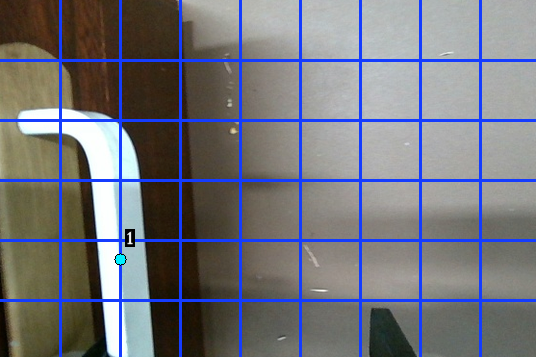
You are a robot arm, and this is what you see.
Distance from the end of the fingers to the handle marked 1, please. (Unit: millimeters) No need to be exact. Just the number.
74
